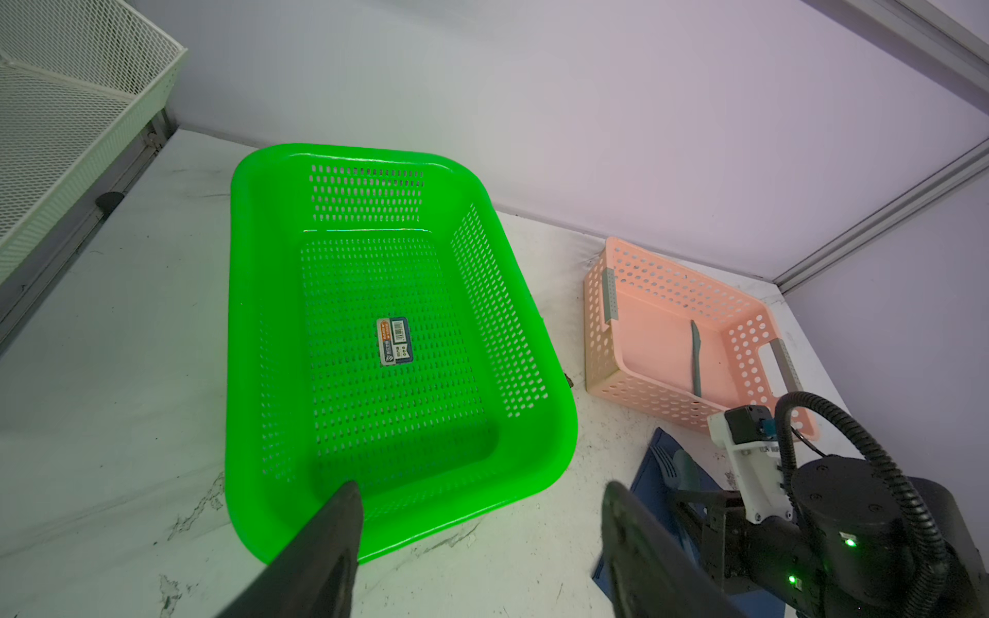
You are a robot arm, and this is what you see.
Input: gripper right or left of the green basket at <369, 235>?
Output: Right.
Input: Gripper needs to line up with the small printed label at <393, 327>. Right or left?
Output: Left.
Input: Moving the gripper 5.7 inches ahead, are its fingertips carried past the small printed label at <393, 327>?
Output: No.
